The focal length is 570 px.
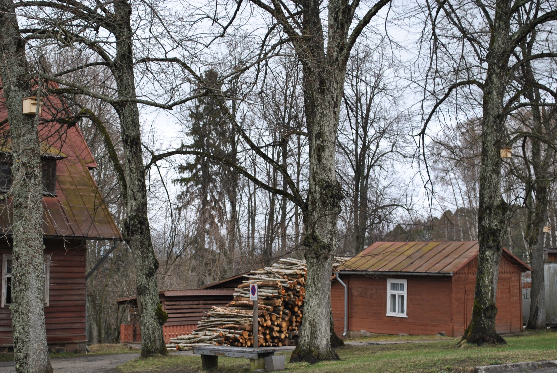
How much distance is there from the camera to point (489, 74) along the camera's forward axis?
1516 cm

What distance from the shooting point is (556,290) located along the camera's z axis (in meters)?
27.8

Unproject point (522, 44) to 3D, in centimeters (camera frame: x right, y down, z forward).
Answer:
(866, -504, 2017)

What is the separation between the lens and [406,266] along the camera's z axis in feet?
76.7

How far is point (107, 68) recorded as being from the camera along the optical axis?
1517 cm

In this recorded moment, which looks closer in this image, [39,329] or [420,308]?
[39,329]

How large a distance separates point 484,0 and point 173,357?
1181 centimetres

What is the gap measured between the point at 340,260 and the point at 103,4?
39.1 ft

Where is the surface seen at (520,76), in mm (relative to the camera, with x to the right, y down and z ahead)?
(6575, -2994, 15414)

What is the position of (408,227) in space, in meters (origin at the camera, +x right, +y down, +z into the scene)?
(6.84, 2.15, 30.02)

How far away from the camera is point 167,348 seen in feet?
51.3

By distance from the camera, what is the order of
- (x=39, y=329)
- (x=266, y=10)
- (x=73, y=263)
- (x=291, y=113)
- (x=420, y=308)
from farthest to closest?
1. (x=420, y=308)
2. (x=73, y=263)
3. (x=291, y=113)
4. (x=266, y=10)
5. (x=39, y=329)

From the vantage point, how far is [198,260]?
3312 cm

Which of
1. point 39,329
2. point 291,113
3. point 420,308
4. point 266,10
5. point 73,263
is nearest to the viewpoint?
point 39,329

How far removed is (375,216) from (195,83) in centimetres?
498

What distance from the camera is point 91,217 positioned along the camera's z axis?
57.5 feet

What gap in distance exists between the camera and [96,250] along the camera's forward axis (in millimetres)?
32562

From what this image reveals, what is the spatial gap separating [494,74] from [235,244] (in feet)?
67.0

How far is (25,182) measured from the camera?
1084 cm

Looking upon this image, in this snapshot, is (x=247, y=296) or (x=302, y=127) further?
(x=247, y=296)

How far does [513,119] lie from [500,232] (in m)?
12.3

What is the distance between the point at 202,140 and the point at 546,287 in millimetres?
20164

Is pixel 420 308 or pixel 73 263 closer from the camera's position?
pixel 73 263
